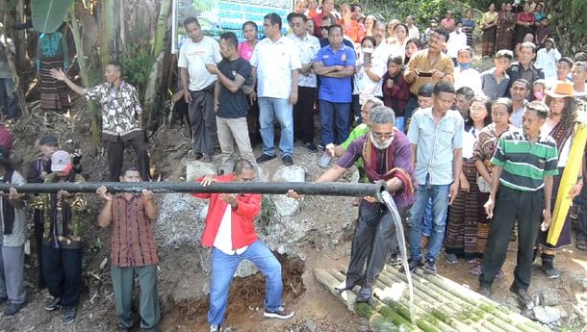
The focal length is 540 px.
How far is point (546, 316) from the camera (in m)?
4.844
